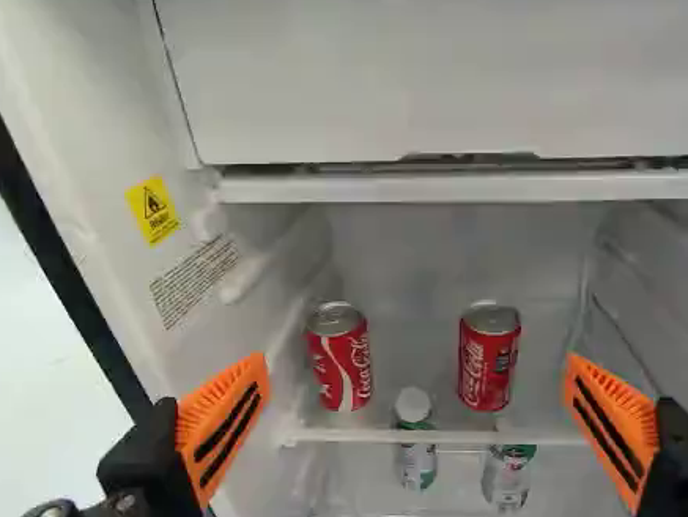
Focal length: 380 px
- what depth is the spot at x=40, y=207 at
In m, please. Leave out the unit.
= 0.201
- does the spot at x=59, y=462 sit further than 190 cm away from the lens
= nope
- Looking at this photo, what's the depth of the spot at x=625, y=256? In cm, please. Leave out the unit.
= 40.7
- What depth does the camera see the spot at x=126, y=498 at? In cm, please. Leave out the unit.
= 11.0
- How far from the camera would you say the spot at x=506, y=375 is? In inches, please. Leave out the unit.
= 12.8
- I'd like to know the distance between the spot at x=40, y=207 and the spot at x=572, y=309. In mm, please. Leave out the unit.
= 599
